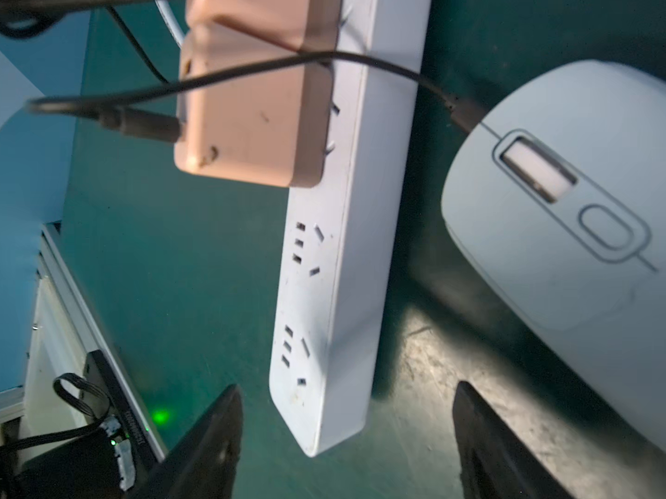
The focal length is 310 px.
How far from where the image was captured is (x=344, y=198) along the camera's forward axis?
104 millimetres

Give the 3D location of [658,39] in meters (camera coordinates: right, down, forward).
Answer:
(0.093, -0.056, 0.084)

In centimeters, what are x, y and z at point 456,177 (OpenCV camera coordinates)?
(3.5, -1.9, 8.7)

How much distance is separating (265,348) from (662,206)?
17.6cm

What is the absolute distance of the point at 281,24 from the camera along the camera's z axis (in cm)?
9.5

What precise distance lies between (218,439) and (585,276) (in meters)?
0.095

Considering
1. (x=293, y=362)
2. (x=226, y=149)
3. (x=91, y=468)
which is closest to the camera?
(x=226, y=149)

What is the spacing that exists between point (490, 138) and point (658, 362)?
0.192 feet

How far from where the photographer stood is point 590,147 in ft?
0.226

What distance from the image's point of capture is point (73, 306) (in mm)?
374

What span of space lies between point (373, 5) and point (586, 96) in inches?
2.55

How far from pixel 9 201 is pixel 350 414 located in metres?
0.493

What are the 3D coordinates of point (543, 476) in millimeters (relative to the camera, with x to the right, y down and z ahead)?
(41, 41, 62)

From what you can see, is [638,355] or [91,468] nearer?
[638,355]

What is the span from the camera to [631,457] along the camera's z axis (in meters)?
0.095

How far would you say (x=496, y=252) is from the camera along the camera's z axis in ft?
0.266

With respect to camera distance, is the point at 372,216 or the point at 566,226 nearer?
the point at 566,226

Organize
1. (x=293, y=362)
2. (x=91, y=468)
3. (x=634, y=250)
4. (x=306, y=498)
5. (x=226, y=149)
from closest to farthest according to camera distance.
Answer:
(x=634, y=250), (x=226, y=149), (x=293, y=362), (x=306, y=498), (x=91, y=468)

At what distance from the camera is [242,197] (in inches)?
7.52

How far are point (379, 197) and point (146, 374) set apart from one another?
0.269m

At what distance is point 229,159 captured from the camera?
0.096m

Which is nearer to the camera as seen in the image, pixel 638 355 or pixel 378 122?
pixel 638 355

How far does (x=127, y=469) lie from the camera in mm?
268
